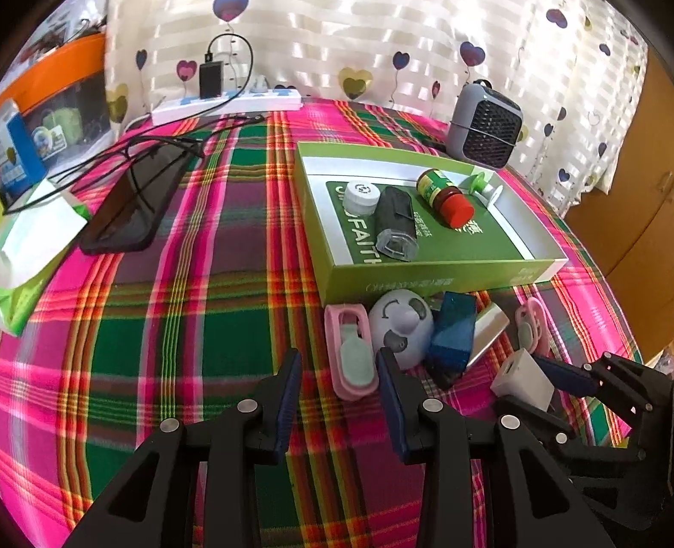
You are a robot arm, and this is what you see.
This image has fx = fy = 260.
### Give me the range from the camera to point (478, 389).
Its depth is about 12.9 centimetres.

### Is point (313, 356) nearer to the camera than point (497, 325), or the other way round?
Point (313, 356).

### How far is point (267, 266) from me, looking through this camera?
It's 15.9 centimetres away.

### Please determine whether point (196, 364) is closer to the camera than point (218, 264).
Yes

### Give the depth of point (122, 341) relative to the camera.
The depth is 10.9 centimetres.

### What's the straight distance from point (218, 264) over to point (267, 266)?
Just about 3.2 centimetres.

